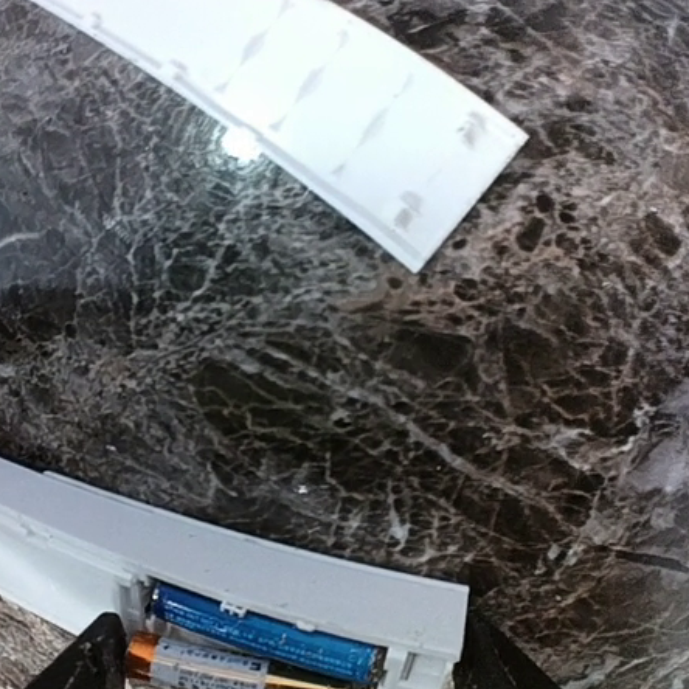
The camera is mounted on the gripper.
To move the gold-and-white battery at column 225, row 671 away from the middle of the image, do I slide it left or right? left
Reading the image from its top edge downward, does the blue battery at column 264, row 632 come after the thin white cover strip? yes
